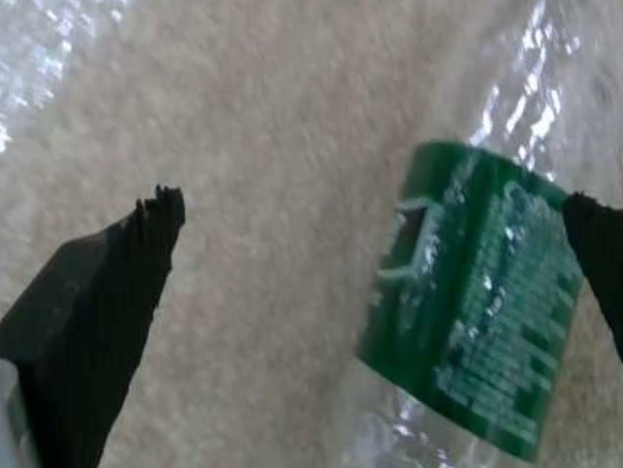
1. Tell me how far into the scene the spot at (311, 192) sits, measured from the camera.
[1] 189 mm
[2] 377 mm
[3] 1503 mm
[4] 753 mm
[1] 189 mm
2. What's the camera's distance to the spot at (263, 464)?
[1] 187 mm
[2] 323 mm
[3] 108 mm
[1] 187 mm
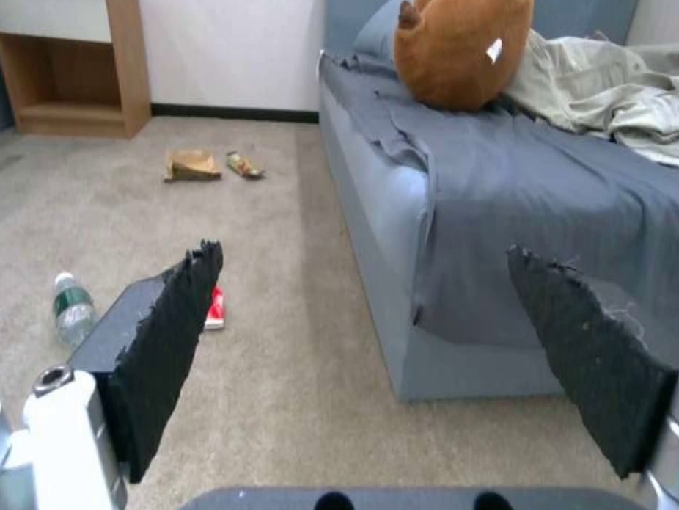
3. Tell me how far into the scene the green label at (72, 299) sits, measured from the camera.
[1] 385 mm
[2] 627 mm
[2] 627 mm
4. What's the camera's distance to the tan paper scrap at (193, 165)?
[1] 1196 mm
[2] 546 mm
[1] 1196 mm
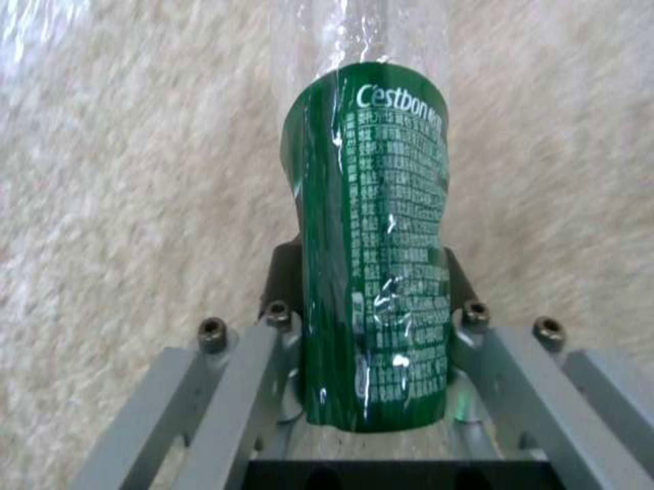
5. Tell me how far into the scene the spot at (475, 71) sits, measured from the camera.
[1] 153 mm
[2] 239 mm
[1] 153 mm
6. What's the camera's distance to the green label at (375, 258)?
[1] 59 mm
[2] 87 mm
[2] 87 mm
